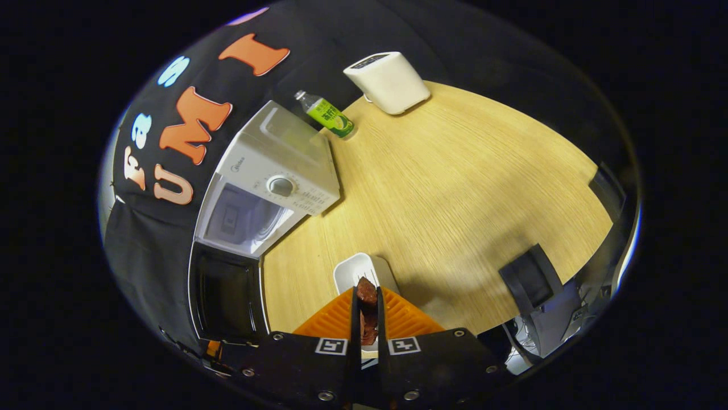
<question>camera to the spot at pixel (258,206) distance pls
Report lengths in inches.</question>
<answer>22.0 inches</answer>
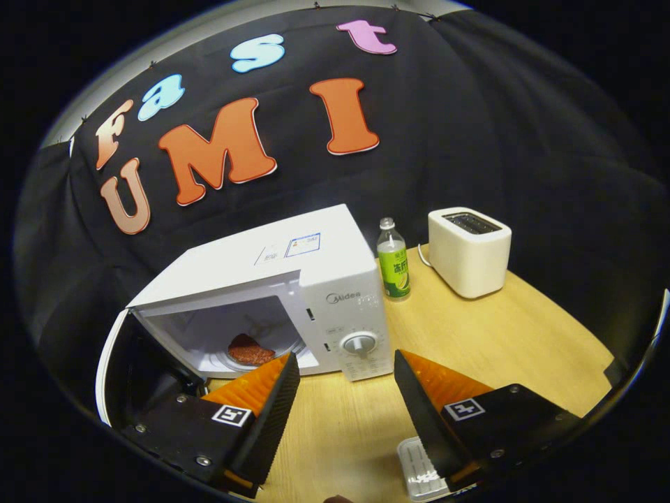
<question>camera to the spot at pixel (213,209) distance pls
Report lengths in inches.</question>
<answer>23.4 inches</answer>
